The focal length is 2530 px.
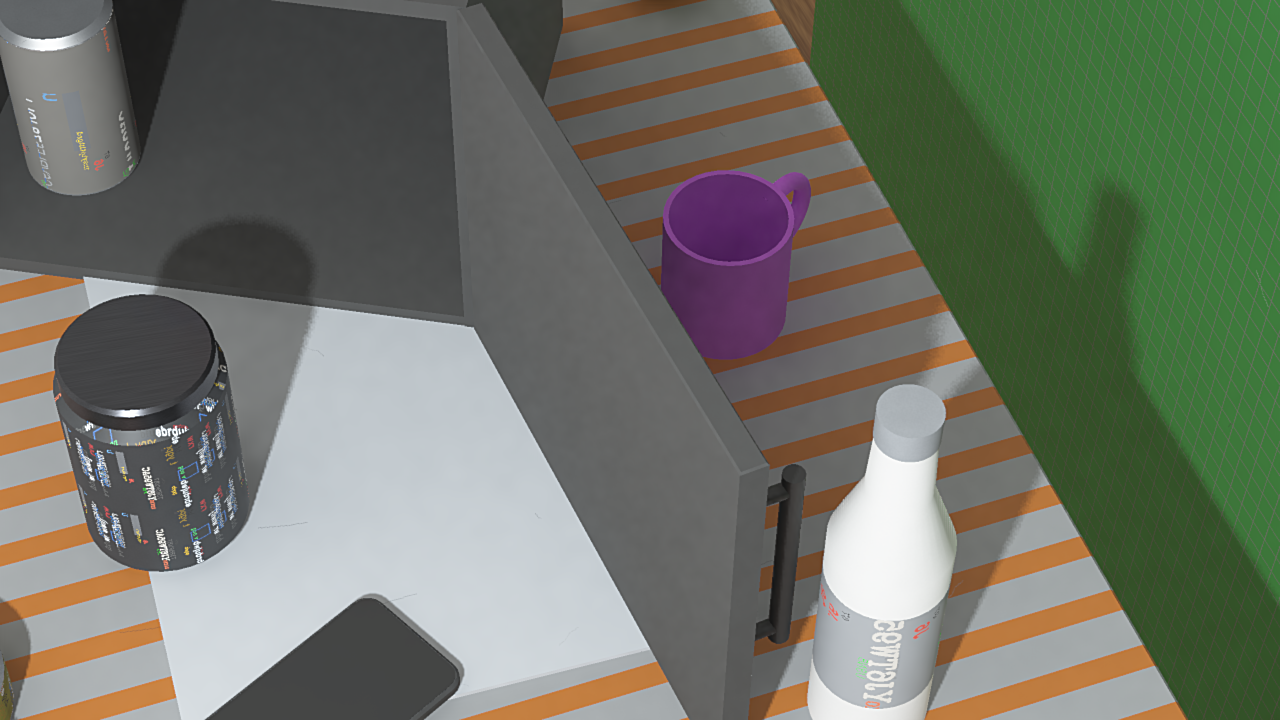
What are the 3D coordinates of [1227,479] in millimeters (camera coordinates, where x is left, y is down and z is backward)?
(-365, 74, -1574)

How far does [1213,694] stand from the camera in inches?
66.01

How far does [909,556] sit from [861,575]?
2.5cm

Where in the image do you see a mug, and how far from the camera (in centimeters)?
(731, 232), 143.2 centimeters

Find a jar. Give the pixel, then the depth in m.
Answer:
(151,432), 1.224 m

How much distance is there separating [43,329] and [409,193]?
0.223m

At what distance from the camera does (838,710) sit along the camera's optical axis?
4.040 ft

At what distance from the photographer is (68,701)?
1263 millimetres

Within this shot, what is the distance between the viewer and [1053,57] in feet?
5.452

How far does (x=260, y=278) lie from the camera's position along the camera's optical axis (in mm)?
1433

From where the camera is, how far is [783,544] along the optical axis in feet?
3.807

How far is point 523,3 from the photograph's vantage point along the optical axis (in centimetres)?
141.6

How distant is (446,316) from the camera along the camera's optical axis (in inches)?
55.84

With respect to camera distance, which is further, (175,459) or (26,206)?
(26,206)

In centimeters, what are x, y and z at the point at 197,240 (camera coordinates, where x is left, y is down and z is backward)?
(25.4, -6.8, -145.1)

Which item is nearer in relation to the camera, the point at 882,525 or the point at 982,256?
the point at 882,525

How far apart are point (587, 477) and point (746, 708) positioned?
0.158 m

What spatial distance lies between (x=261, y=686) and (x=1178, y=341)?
647 mm

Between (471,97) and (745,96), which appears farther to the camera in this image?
(745,96)
